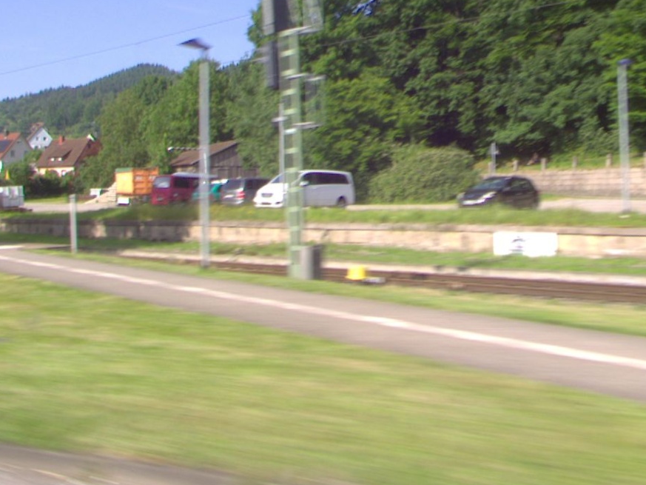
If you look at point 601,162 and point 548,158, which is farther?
point 548,158

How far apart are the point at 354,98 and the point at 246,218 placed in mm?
21695

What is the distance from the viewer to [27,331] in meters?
9.30

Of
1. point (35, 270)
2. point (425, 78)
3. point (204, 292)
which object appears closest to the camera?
point (204, 292)

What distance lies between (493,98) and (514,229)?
35.8 metres

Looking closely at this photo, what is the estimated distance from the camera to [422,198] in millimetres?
44817

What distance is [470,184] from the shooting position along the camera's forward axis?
1749 inches

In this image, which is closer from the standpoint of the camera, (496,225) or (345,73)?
(496,225)

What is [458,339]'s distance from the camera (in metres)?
7.76

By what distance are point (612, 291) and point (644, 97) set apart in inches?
1211

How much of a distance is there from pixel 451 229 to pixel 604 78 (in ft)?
99.6

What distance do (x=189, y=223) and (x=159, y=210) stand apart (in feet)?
9.98

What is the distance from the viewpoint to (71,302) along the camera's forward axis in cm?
1162

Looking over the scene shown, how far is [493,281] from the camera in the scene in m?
17.3

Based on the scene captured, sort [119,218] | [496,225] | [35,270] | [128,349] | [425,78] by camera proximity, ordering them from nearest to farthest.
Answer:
1. [128,349]
2. [35,270]
3. [496,225]
4. [119,218]
5. [425,78]

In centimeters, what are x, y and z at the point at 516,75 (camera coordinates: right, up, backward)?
(1468, 1219, -5347)

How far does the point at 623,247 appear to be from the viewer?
67.7 feet

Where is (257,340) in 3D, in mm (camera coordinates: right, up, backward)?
(-682, -996, -7911)

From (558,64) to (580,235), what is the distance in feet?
106

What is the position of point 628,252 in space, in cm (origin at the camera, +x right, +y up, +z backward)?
(898, -29, -2057)

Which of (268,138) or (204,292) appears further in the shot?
(268,138)

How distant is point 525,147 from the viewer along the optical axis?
5640 cm

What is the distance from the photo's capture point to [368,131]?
165 ft
